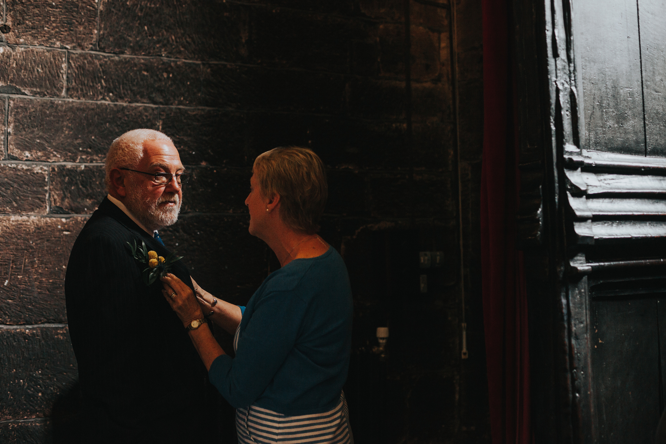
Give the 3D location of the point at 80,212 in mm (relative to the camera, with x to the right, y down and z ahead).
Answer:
(-1222, -46, 2373)

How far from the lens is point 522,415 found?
1878mm

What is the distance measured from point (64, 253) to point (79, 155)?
48 cm

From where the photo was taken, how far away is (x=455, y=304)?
2.86m

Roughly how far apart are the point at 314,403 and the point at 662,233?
1291 millimetres

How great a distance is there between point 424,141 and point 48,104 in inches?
77.9

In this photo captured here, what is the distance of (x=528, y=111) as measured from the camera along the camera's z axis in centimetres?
155

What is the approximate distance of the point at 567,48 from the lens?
1.56 meters

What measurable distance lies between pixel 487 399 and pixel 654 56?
6.28 ft

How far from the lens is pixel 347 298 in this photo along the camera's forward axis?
1.59m

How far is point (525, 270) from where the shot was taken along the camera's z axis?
5.26 ft

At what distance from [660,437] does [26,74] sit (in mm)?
2762

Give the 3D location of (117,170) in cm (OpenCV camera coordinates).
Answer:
(-82, -20, 186)

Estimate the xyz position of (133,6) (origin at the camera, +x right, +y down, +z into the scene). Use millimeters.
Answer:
(-1015, -1097, 2484)

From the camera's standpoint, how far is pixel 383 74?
2.85 m

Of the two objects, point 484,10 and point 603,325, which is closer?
point 603,325

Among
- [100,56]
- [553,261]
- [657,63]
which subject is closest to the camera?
[553,261]

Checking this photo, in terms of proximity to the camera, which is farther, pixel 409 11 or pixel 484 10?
pixel 409 11

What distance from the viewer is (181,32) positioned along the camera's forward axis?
2.55m

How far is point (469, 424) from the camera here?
2789mm

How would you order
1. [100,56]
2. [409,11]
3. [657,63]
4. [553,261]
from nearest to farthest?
[553,261] < [657,63] < [100,56] < [409,11]

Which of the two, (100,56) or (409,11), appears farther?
(409,11)

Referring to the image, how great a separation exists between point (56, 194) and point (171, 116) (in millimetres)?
669
